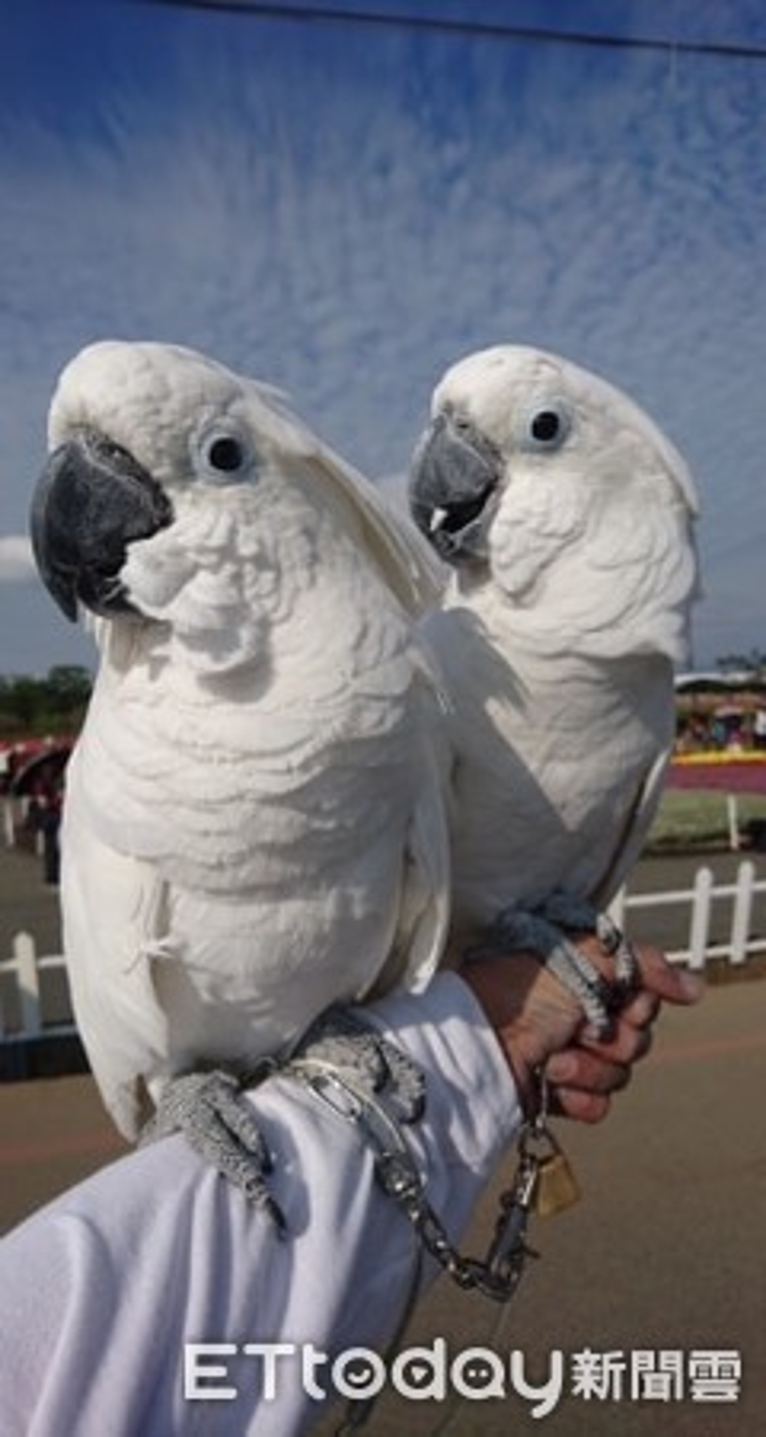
How wide is the second white cockatoo at <231, 720>, so I know how far to open the claw?
Answer:
160 millimeters
